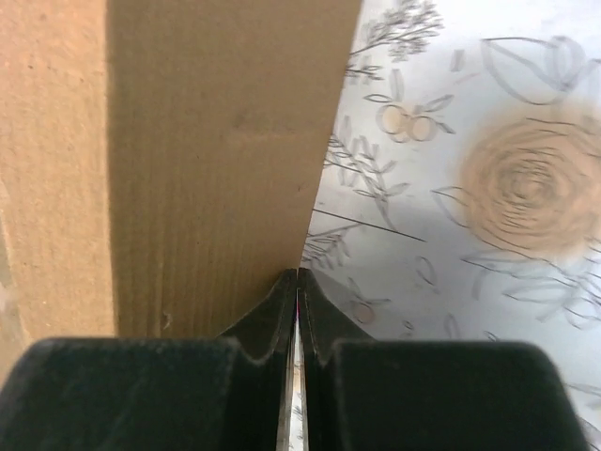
At what distance from the camera does point (392, 76) appear? (in millimeters) Tell me briefly.
120 mm from the camera.
Please report the distance between the lens and point (325, 123). (in millimeters) Tell me briefly.
Depth: 130 mm.
What is the true 3D distance from point (572, 248) to point (322, 296)? (in millimeters) Answer in a sentence.
I'd say 75 mm.
How much farther away does point (368, 326) sit than point (562, 41)? (in millimeters) Tell me briefly.
57 mm behind.
Judging from the image, how far is point (562, 41) from point (240, 117)? (in millimeters) Tell me briefly.
Estimated: 86 mm.
What depth does the camera see point (322, 296) at? (in millimeters) Answer in a sentence.
That's 109 mm.
Find the depth of point (572, 248). (in millimeters) Tell me briefly.
Depth: 108 mm.
How far is point (325, 123) to point (368, 326)? (in millimeters) Answer in a sentence.
It's about 83 mm.
